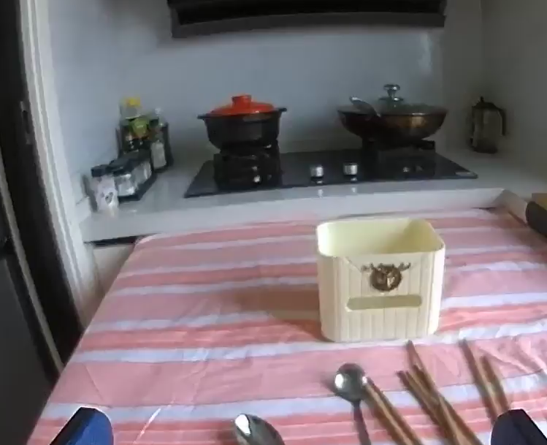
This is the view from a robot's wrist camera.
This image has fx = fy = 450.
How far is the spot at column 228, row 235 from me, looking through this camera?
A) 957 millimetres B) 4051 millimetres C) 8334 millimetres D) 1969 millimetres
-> A
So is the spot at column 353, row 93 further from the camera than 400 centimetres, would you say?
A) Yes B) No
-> B
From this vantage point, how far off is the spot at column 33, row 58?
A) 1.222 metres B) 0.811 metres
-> B
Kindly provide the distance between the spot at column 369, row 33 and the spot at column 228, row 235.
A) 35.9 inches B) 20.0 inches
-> A
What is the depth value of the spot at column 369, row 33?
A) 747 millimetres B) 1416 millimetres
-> B
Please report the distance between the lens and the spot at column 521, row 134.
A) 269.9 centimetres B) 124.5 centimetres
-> B
